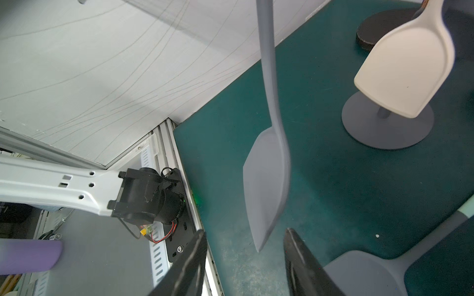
what move, relative to the hand itself, reaches the spatula @ 407,66
(a) 0.201 m right / 0.077 m down / 0.162 m forward
(b) 0.201 m right / 0.077 m up / 0.162 m forward
(c) 0.201 m left / 0.077 m up / 0.162 m forward
(d) 0.201 m left / 0.077 m down / 0.162 m forward
Answer:
(b) 0.201 m right / 0.077 m up / 0.162 m forward
